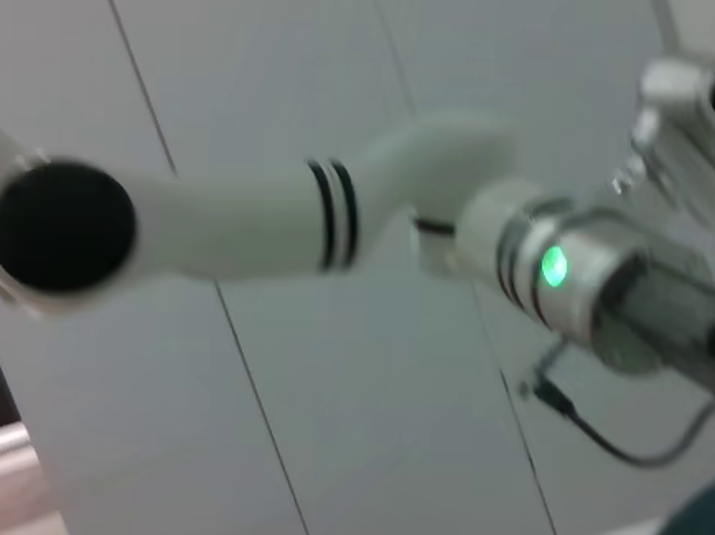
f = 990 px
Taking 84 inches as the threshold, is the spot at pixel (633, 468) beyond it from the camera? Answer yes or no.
No

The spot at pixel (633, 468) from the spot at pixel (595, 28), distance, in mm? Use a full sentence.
The spot at pixel (595, 28) lies at a distance from the spot at pixel (633, 468) of about 652 millimetres.

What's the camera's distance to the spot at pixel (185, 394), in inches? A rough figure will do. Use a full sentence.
From where the picture was taken, the spot at pixel (185, 394) is about 61 inches away.

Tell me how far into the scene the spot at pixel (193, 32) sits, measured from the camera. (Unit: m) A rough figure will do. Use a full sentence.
The spot at pixel (193, 32) is at a depth of 1.45 metres.

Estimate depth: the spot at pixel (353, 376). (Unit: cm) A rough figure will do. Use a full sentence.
The distance between the lens and the spot at pixel (353, 376) is 153 centimetres.

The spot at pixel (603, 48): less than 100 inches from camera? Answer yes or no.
Yes

